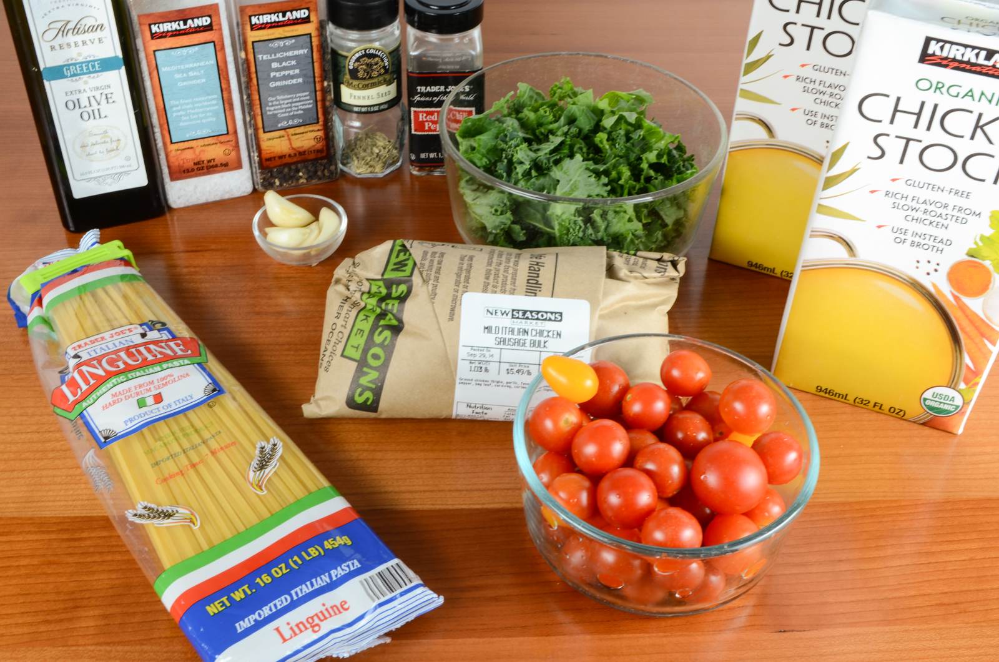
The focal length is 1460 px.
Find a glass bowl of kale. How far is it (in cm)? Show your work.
Pixel: (579, 153)
Endpoints: (444, 149), (722, 159)
Span in the image = sqrt((722 - 444)^2 + (159 - 149)^2) = 278 px
Actual span: about 17.2 cm
Depth = focal length * actual span / span in the image = 1460 * 17.2 / 278 = 90.3 cm
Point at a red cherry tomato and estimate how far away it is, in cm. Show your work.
Pixel: (728, 477)
Endpoints: (694, 459), (762, 496)
Span in the image = sqrt((762 - 694)^2 + (496 - 459)^2) = 77 px
Actual span: about 3.7 cm
Depth = focal length * actual span / span in the image = 1460 * 3.7 / 77 = 70.2 cm
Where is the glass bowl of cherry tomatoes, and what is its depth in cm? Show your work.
Pixel: (660, 472)
Endpoints: (514, 442), (807, 499)
Span in the image = sqrt((807 - 514)^2 + (499 - 442)^2) = 298 px
Actual span: about 14.7 cm
Depth = focal length * actual span / span in the image = 1460 * 14.7 / 298 = 72.0 cm
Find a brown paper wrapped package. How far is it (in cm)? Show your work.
Pixel: (424, 315)
Endpoints: (319, 351), (682, 258)
Span in the image = sqrt((682 - 319)^2 + (351 - 258)^2) = 375 px
Actual span: about 21.3 cm
Depth = focal length * actual span / span in the image = 1460 * 21.3 / 375 = 82.9 cm
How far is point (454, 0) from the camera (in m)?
0.947
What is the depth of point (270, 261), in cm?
95.9
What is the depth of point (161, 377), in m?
0.799
